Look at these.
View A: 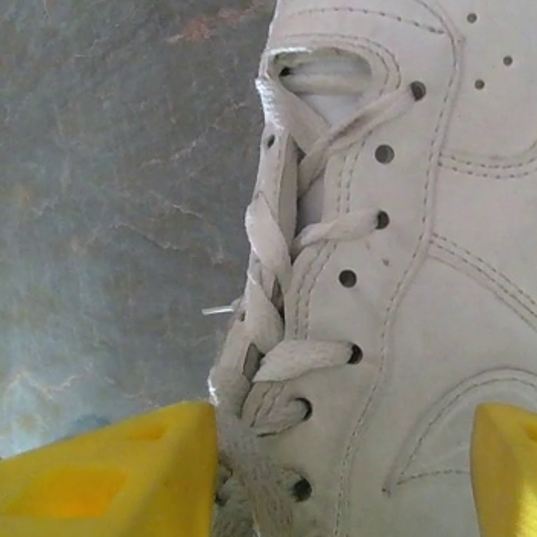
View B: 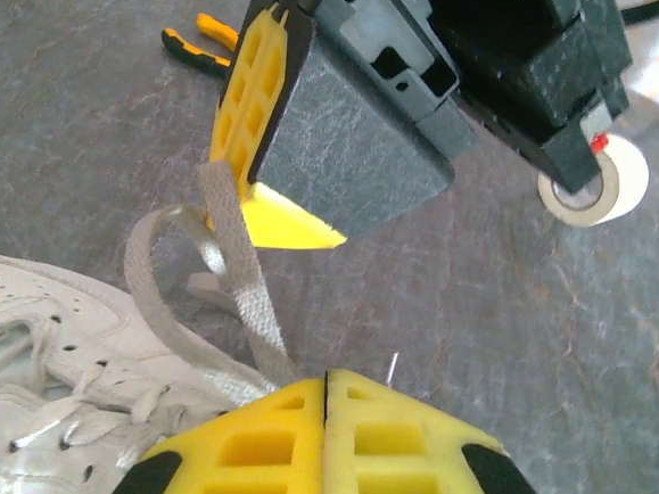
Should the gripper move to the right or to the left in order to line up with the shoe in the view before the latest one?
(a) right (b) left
a
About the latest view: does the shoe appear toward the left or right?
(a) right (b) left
b
